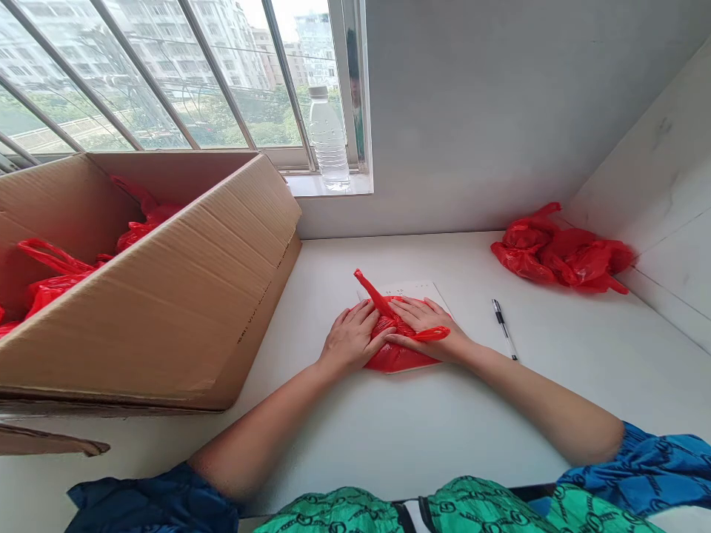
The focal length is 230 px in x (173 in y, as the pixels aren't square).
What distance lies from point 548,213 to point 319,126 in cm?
60.8

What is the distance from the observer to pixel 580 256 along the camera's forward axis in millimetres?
450

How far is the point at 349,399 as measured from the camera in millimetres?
334

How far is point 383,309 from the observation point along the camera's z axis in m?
0.402

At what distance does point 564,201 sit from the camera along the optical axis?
0.549 meters

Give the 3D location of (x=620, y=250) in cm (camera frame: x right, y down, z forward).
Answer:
(55.2, -4.4, 42.3)

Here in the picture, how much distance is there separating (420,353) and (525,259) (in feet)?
1.137

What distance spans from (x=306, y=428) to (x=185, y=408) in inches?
5.72

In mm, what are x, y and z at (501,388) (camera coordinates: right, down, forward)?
(195, 217, 291)

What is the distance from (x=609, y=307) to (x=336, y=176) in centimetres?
72.0

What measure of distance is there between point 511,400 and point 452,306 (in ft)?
0.669

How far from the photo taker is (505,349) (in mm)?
365

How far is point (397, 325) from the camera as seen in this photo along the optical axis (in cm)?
38.4

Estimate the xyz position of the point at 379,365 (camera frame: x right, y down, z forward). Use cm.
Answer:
(3.8, 19.9, 35.3)

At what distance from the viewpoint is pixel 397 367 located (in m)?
0.352

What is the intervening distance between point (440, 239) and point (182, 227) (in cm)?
56.8

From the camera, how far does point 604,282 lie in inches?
16.24

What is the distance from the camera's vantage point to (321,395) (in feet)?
1.065
